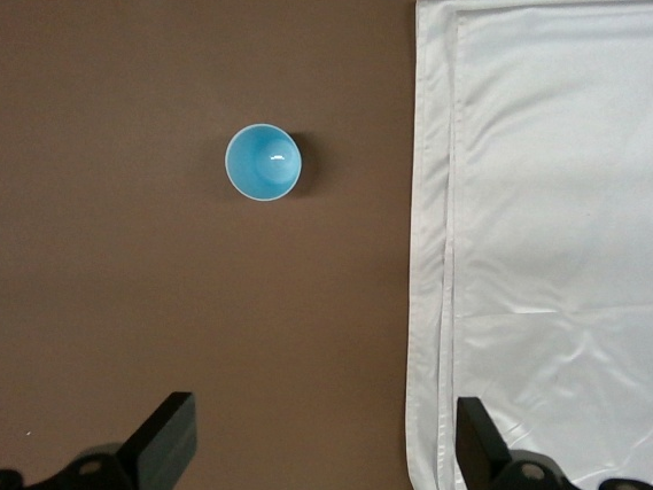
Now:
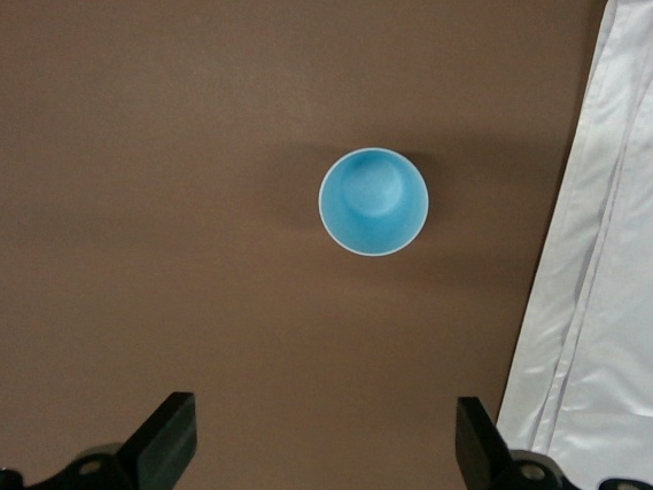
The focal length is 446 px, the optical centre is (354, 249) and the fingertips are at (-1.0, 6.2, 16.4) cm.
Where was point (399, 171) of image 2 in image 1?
[293, 146]
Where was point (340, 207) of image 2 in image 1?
[253, 176]
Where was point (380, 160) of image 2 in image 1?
[277, 139]
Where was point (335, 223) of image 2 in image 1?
[243, 183]
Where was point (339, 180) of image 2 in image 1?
[249, 158]
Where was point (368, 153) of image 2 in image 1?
[262, 130]
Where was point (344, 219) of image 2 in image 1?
[255, 184]
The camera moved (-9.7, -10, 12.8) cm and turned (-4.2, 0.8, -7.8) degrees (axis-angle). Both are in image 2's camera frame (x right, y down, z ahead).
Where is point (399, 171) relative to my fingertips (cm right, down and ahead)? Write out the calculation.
Match in image 1: (293, 146)
Lens distortion: small
Corrected for the turn = (293, 146) rotated by (4.2, -0.8, 7.8) degrees = (302, 103)
Disparity in x = 302 − 399 = -97 px
Pixels from centre = 302 − 354 = -52 px
Depth = (focal length × move right − pixels from centre × move ahead) ÷ disparity = (446 × (-9.7) − (-52) × 12.8) ÷ (-97) = (-4326.2 − (-665.6)) ÷ (-97) = -3660.6 ÷ (-97) = 37.7 cm
Right of the camera = (x − centre x) × depth ÷ focal length = (399 − 354) × 37.7 ÷ 446 = 3.8 cm
Down from the camera = (y − centre y) × depth ÷ focal length = (171 − 249) × 37.7 ÷ 446 = -6.6 cm
Offset = (right, down, depth) − fingertips = (3.8, -6.6, 37.7) − (-1.0, 6.2, 16.4) = (4.8, -12.8, 21.3) cm
Is that point where the fingertips would close? no
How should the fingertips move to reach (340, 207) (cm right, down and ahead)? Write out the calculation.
Match in image 1: (253, 176)
Lens distortion: small
Corrected for the turn = (253, 176) rotated by (4.2, -0.8, 7.8) degrees = (258, 128)
Disparity in x = 258 − 340 = -82 px
Pixels from centre = 258 − 354 = -96 px
Depth = (focal length × move right − pixels from centre × move ahead) ÷ disparity = (446 × (-9.7) − (-96) × 12.8) ÷ (-82) = (-4326.2 − (-1228.8)) ÷ (-82) = -3097.4 ÷ (-82) = 37.8 cm
Right of the camera = (x − centre x) × depth ÷ focal length = (340 − 354) × 37.8 ÷ 446 = -1.2 cm
Down from the camera = (y − centre y) × depth ÷ focal length = (207 − 249) × 37.8 ÷ 446 = -3.6 cm
Offset = (right, down, depth) − fingertips = (-1.2, -3.6, 37.8) − (-1.0, 6.2, 16.4) = (-0.2, -9.8, 21.4) cm
Is that point where the fingertips would close? no
